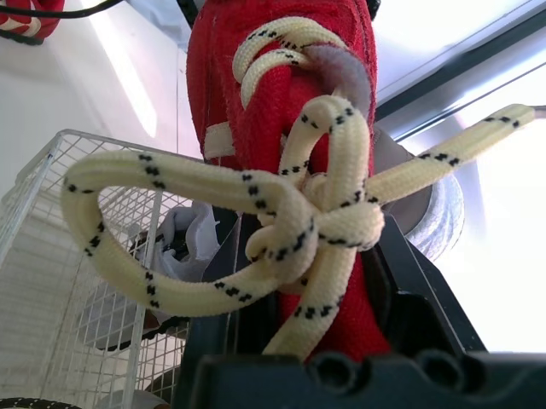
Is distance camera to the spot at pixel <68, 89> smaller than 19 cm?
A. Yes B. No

B.

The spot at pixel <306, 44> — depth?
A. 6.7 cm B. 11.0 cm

A.

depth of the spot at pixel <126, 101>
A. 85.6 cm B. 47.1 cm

B.

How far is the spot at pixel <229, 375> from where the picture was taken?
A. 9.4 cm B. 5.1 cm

B.

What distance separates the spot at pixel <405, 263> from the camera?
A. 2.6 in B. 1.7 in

A.

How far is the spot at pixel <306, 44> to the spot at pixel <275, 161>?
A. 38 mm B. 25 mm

B.

